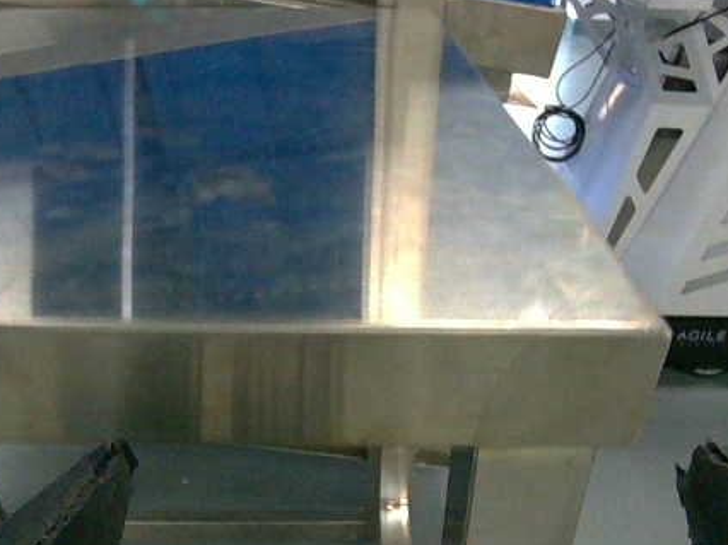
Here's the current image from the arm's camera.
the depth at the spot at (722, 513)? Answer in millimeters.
Roughly 89 mm.
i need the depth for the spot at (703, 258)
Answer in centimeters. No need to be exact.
About 135 cm from the camera.
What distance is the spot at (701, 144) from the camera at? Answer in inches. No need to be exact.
Roughly 52 in from the viewpoint.
